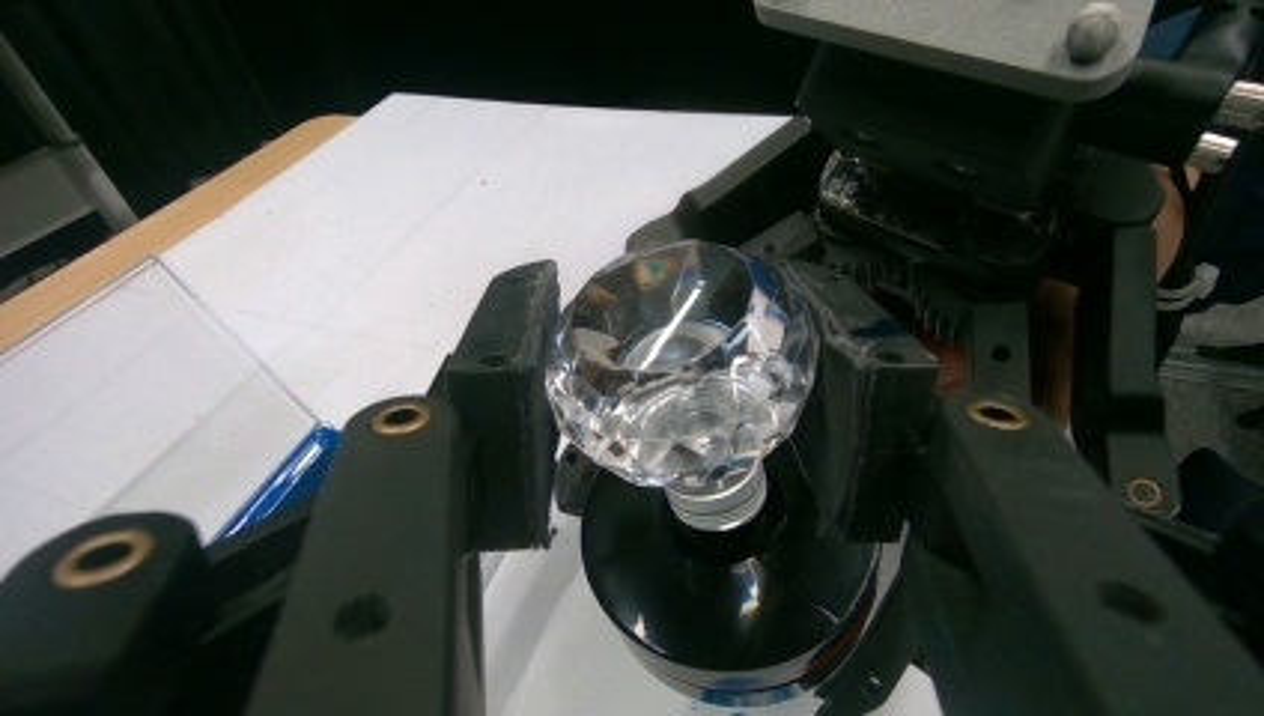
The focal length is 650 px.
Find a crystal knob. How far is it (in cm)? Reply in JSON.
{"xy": [681, 359], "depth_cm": 8.1}
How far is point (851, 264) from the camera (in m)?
0.151
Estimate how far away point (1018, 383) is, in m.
0.121
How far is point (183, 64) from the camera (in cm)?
187.3
